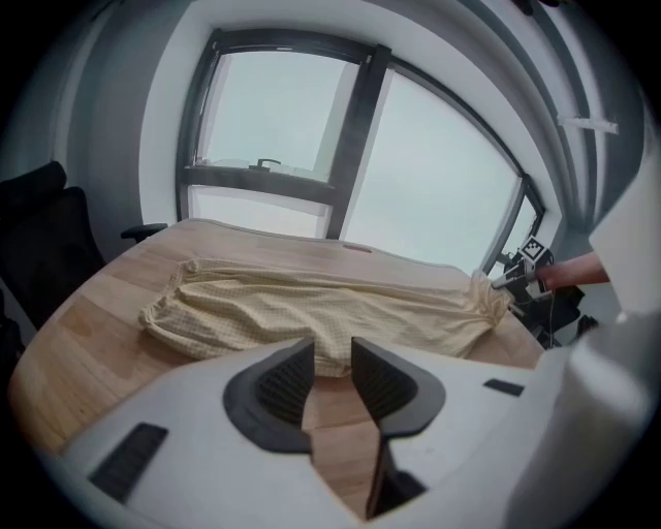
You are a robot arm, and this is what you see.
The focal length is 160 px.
The picture puts the pants @ (319, 309) at a depth of 250 mm.
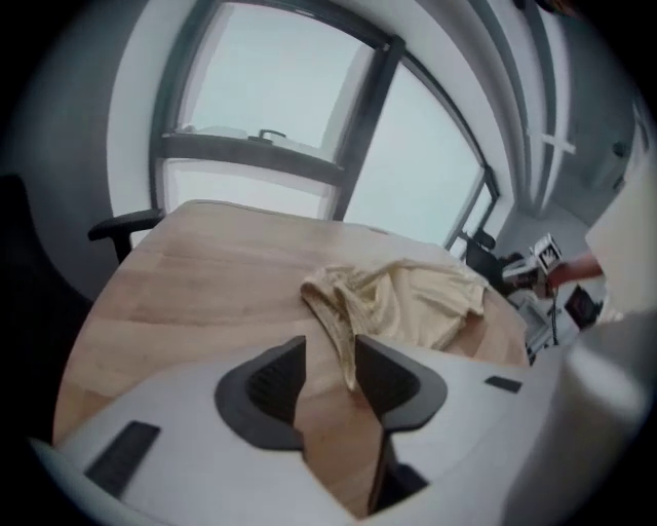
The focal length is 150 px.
The picture puts pixel (200, 285) at a depth of 155 mm.
